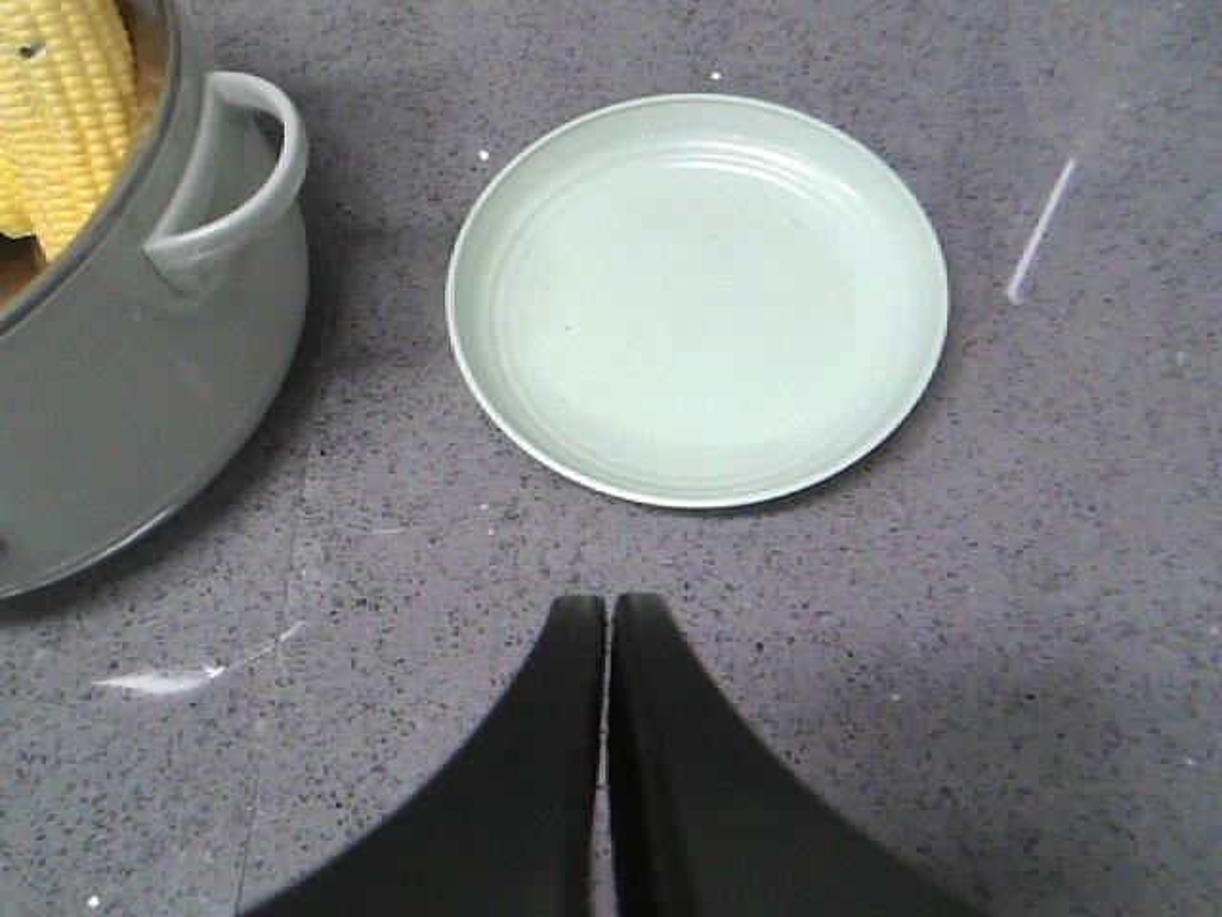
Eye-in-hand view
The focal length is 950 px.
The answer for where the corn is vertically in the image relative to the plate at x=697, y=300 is up.
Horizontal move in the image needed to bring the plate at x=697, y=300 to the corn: left.
